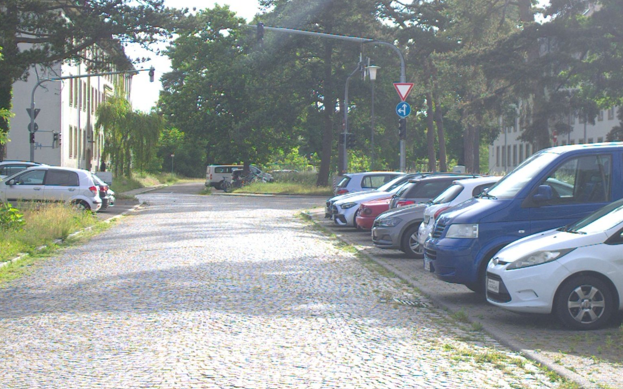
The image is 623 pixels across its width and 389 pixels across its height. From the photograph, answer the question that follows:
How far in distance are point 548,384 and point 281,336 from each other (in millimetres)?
2994

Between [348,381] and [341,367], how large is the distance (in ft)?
2.66

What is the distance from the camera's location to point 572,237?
575 inches

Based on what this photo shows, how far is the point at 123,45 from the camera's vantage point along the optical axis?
206 feet

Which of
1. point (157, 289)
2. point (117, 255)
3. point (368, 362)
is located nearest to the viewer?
point (368, 362)

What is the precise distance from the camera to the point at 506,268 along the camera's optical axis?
48.3 feet

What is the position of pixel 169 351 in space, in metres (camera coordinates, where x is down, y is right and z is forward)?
(1.30, -1.19, 11.55)

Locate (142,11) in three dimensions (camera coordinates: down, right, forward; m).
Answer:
(-7.74, -7.23, 59.02)

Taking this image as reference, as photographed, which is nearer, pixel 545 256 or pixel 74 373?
pixel 74 373

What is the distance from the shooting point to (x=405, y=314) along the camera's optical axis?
1572 cm

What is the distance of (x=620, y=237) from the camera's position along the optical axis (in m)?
14.2

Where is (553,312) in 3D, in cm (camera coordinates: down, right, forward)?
(119, 246, 1411)

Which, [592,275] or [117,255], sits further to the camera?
[117,255]

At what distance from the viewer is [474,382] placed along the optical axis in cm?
1049

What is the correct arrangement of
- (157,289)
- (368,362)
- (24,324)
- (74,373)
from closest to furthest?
(74,373), (368,362), (24,324), (157,289)

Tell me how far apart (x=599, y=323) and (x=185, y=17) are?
45684mm

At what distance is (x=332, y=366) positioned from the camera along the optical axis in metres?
11.1

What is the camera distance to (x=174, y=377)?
10.0 meters

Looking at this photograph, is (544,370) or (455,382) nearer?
(455,382)

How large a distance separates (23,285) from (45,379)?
8581 millimetres

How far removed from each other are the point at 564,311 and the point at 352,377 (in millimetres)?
4389

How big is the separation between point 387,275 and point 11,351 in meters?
10.2

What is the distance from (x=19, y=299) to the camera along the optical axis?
16440 mm
